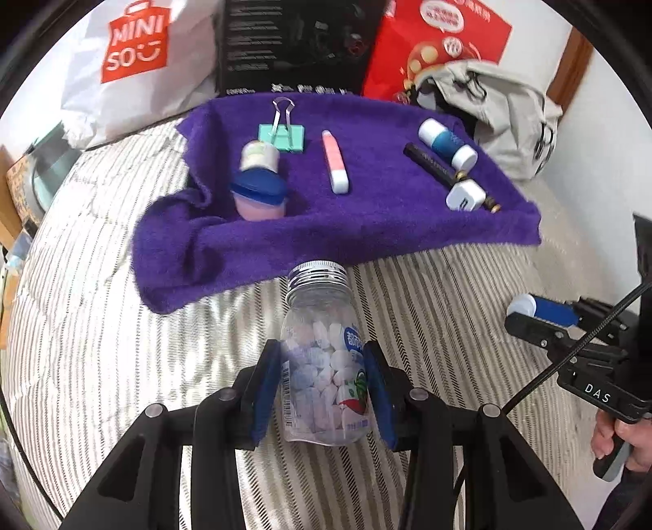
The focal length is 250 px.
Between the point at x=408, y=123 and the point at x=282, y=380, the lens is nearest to the point at x=282, y=380.
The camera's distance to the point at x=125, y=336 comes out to 4.6 inches.
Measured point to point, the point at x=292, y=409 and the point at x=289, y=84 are 15.0 inches apart.
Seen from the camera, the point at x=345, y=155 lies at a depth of 8.7 inches.
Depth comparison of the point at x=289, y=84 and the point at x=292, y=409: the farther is the point at x=289, y=84.
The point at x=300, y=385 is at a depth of 3.6 inches.
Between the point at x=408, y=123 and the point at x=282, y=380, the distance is 13.2 inches.
